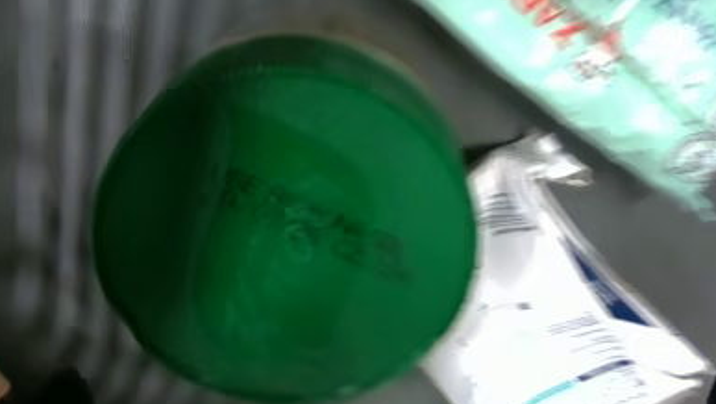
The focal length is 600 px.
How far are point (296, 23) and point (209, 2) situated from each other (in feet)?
0.084

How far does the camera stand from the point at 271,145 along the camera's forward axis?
92 mm

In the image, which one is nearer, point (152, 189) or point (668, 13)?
point (152, 189)

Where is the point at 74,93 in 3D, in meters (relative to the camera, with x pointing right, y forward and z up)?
(-0.085, 0.187, 0.033)

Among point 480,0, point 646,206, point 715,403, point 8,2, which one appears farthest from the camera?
point 646,206

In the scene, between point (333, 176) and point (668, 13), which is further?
point (668, 13)

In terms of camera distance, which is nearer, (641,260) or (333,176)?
(333,176)

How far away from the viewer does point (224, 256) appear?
0.097m

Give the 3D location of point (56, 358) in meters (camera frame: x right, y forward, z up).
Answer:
(-0.105, 0.220, -0.055)

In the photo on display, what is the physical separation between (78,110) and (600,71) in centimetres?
15.3

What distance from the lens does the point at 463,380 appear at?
0.683ft

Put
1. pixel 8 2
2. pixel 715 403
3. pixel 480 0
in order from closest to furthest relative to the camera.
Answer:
1. pixel 715 403
2. pixel 480 0
3. pixel 8 2

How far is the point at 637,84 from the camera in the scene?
15.4 cm

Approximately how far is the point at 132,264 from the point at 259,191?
0.024 meters

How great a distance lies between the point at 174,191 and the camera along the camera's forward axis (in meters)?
0.095

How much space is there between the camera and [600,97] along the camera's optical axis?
0.506 feet

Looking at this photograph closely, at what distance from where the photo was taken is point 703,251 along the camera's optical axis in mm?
207

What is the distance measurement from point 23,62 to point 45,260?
67 mm

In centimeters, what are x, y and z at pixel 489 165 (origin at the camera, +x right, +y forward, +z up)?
(3.9, 17.7, 1.1)

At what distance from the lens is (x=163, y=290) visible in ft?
0.326

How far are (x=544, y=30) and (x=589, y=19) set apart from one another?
12mm

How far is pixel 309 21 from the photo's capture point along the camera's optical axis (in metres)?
0.180

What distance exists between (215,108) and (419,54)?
0.104 meters
